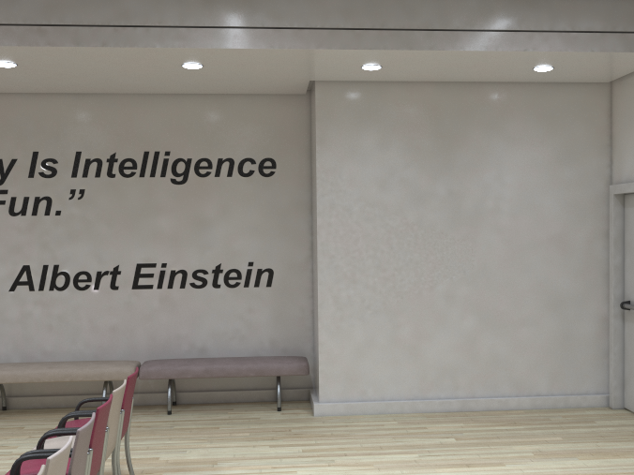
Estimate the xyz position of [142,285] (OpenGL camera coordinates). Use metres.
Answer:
(-1.97, -0.54, -9.46)

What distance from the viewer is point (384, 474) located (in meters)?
6.55

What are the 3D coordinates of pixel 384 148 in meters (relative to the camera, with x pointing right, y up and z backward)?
(0.72, 0.94, -8.77)

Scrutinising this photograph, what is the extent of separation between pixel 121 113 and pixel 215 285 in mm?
2185

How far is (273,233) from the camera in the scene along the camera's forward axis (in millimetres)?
9549

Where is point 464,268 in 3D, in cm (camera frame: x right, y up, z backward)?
(158, -33, -882)

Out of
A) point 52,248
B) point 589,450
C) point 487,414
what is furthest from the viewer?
point 52,248

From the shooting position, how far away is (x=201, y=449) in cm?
745

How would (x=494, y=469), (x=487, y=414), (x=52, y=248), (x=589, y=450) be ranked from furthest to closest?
(x=52, y=248)
(x=487, y=414)
(x=589, y=450)
(x=494, y=469)

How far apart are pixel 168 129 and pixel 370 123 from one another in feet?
7.70

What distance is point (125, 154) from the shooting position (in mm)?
9441

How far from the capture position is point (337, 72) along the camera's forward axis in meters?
8.22

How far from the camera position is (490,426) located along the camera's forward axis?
8076 millimetres

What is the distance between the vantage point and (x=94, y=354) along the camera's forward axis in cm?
943

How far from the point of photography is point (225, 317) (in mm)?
9517

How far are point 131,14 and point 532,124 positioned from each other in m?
4.29

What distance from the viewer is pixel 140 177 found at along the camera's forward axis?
9.45 metres

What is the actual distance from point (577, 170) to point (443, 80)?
1762 millimetres

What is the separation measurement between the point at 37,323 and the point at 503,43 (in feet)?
19.2

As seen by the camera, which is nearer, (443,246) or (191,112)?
(443,246)

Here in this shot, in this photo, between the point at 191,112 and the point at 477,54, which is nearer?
the point at 477,54

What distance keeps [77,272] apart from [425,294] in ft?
12.8

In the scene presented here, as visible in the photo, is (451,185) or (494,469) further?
(451,185)
